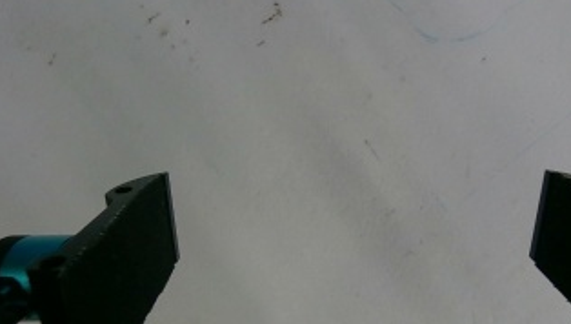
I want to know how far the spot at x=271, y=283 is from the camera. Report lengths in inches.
It's roughly 9.5 inches from the lens.
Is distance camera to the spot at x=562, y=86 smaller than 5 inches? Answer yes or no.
No
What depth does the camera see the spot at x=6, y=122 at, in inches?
Depth: 9.7 inches.
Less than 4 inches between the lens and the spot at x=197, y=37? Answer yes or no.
No
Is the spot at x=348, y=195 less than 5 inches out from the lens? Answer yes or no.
No
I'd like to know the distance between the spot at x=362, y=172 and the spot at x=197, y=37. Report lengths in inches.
About 5.0 inches, straight-line.
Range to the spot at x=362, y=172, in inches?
The depth is 9.3 inches.
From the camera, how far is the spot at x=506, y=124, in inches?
It's 9.1 inches away.
